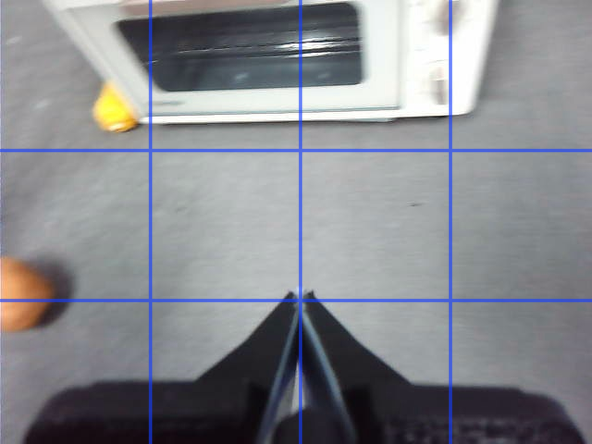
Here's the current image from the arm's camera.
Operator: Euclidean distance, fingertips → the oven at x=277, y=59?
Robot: 0.31 m
